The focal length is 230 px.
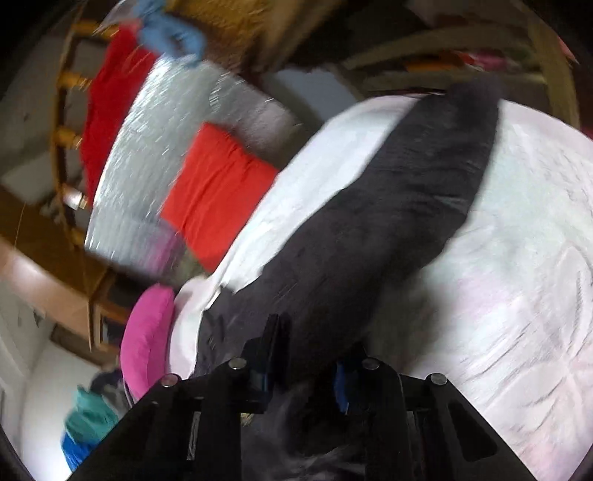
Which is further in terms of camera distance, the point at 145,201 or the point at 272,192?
the point at 145,201

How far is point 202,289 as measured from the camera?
625 millimetres

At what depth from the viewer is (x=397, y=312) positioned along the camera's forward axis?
0.557 feet

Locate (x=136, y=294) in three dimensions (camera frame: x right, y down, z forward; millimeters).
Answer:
(-812, 168, 904)

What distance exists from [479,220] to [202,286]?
0.669 m

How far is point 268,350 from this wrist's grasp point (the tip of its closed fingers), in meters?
0.047

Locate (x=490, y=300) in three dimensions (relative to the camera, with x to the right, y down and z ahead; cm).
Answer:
(13.1, 2.8, 11.4)

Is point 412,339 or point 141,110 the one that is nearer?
point 412,339

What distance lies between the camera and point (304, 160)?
48.0 centimetres

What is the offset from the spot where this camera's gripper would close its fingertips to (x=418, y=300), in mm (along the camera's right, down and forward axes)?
(92, -4, 31)

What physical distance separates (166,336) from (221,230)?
0.358 m

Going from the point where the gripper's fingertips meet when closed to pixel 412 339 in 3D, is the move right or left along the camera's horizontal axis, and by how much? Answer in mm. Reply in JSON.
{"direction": "right", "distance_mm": 84}

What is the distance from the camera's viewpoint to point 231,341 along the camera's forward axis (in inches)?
12.56

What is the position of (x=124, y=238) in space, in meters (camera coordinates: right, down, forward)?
(-0.774, -0.095, 0.781)

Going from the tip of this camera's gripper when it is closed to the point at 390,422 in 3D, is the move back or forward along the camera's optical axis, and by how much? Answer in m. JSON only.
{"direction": "back", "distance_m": 0.082}

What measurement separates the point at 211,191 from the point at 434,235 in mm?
666

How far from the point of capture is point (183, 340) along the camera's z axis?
21.67 inches

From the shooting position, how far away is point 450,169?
0.139m

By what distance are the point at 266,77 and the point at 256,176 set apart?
0.400m

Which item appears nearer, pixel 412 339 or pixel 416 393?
pixel 416 393

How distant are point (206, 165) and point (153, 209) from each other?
32.6 centimetres

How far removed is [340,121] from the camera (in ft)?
1.395

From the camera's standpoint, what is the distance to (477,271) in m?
0.130

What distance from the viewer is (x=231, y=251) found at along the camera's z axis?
0.579 metres

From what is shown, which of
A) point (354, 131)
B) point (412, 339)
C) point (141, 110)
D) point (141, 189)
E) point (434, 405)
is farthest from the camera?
point (141, 189)

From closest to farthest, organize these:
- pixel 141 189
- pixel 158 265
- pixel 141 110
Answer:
pixel 141 110 → pixel 141 189 → pixel 158 265

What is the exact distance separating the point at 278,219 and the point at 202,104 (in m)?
0.552
